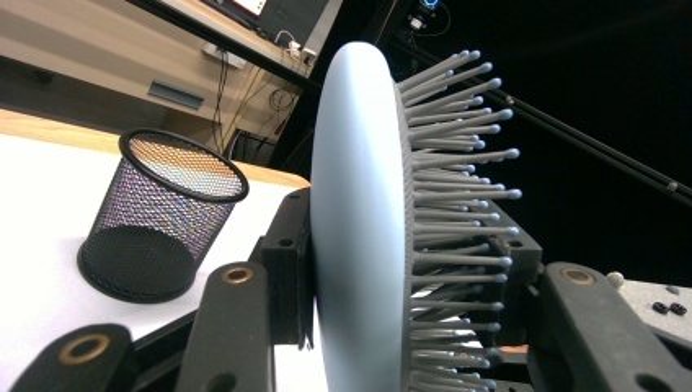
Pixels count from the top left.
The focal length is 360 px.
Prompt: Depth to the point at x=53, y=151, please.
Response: 335 millimeters

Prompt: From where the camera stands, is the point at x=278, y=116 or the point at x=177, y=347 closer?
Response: the point at x=177, y=347

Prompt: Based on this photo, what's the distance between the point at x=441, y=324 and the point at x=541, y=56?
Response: 1329 millimeters

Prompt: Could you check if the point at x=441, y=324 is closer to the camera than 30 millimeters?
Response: no

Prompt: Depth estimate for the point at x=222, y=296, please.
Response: 67 millimeters

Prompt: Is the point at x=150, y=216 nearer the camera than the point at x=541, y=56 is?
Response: yes

